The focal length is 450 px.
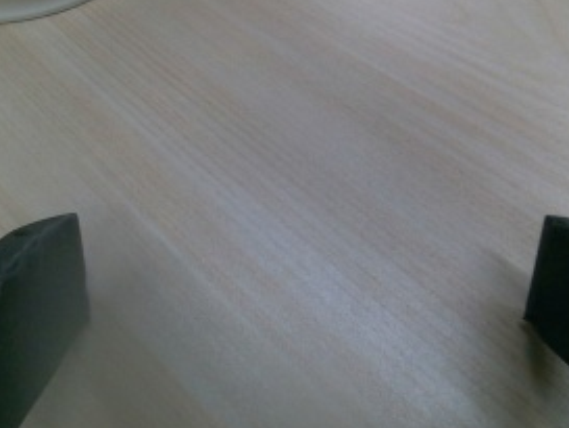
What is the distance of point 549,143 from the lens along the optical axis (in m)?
0.123

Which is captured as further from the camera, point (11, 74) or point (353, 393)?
point (11, 74)

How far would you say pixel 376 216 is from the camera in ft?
0.365

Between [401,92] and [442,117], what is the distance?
14 mm

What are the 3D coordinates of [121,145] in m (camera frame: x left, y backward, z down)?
(0.042, -0.116, -0.018)

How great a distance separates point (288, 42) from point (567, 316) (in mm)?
101

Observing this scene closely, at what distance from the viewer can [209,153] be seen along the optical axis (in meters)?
0.116

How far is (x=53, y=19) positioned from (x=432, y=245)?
0.418ft

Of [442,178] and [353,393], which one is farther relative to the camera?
[442,178]

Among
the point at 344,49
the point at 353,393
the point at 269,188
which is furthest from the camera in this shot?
the point at 344,49

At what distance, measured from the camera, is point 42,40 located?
0.130 meters

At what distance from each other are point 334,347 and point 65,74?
10.4 cm

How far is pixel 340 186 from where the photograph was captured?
11.4 cm

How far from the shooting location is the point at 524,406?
9.5 cm

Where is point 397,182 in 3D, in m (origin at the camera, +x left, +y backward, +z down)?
(-0.028, -0.116, -0.008)

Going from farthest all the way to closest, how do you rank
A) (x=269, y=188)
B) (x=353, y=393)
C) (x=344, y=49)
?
(x=344, y=49), (x=269, y=188), (x=353, y=393)

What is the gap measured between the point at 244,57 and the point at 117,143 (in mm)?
45

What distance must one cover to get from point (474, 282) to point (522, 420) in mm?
29

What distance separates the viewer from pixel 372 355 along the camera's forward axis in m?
0.096

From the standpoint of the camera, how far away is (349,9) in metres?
0.143

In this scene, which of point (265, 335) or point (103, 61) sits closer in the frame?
point (265, 335)

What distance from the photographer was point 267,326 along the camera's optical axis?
9.7 cm

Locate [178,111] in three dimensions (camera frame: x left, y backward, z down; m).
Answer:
(0.029, -0.122, -0.028)
